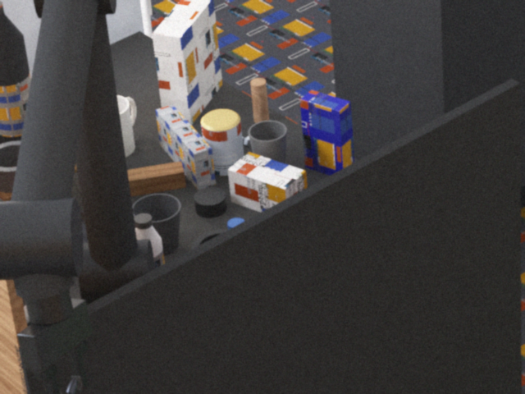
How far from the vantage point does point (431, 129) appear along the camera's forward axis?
127.51 inches

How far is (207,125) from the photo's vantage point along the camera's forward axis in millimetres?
3743

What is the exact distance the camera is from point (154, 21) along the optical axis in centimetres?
607.2

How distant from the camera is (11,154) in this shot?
373.3 cm

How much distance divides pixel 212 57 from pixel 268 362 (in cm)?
96.4

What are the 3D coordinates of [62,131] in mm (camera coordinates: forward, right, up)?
(2756, -275, 90)

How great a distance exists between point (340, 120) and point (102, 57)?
74.1 cm

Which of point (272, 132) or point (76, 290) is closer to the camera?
point (76, 290)

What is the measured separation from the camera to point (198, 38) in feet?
12.843

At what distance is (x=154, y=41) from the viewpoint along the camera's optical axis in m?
3.867

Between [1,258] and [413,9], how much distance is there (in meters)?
2.337

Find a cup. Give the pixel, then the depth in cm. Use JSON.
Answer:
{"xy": [269, 139], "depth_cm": 377.3}

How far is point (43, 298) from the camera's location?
105.01 inches

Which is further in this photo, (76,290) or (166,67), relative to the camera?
(166,67)

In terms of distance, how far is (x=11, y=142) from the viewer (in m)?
3.729

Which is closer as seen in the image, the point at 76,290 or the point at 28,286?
the point at 28,286

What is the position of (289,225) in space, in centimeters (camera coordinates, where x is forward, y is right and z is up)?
(310.8, 4.1, -4.4)

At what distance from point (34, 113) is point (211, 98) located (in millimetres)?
1266
